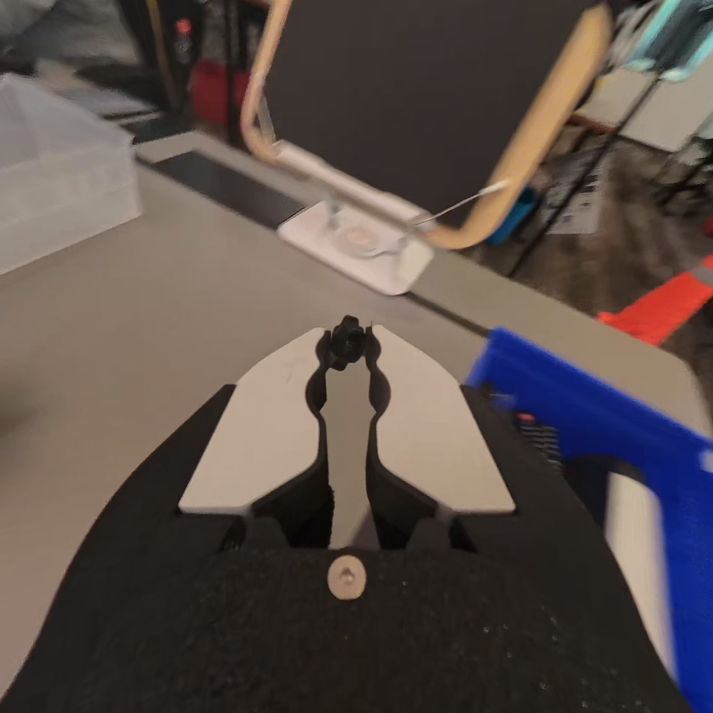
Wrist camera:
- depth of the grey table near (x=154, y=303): 36.9 cm
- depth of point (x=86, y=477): 25.2 cm
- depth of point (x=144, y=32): 98.6 cm
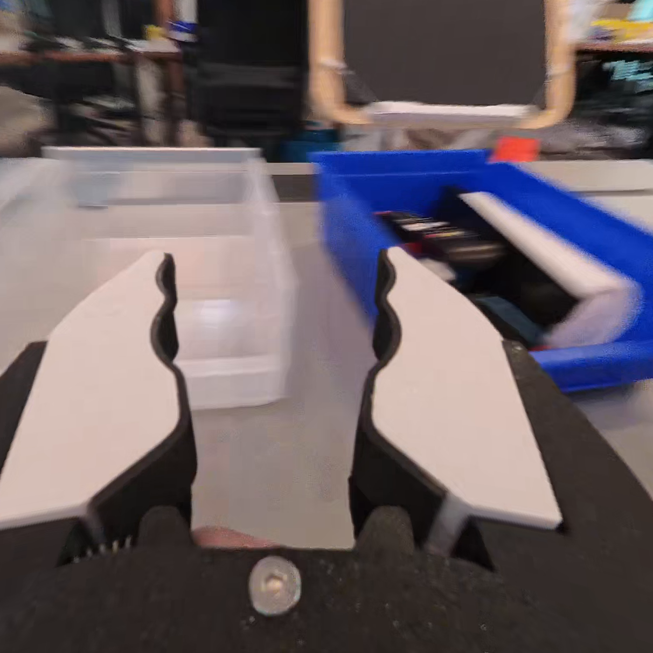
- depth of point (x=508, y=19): 55.0 cm
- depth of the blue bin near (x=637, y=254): 36.2 cm
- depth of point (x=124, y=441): 6.8 cm
